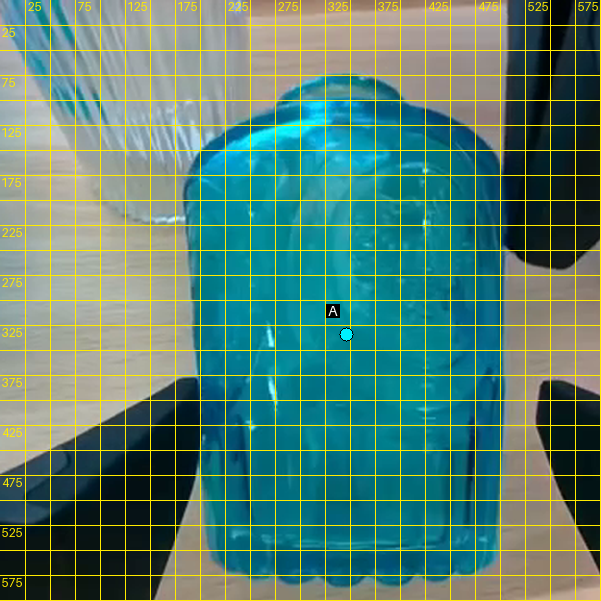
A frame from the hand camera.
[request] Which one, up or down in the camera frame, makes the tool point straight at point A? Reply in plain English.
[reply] Aiming the end effector at point A requires, in the camera image, a move up.
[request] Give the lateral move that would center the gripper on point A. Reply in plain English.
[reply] For the fingers to line up with point A, the hand should shift 0.006m left.
